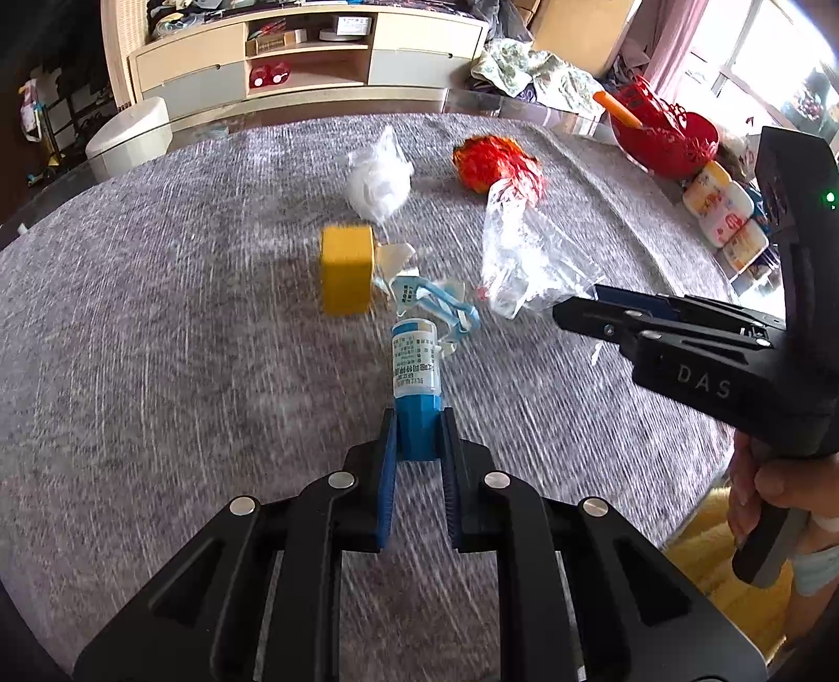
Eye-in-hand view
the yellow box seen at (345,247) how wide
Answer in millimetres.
20 mm
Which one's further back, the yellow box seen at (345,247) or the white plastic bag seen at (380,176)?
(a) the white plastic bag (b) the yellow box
(a)
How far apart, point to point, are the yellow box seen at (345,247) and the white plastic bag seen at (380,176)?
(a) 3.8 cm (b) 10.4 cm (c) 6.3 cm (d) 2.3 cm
(c)
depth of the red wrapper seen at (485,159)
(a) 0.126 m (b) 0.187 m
(b)
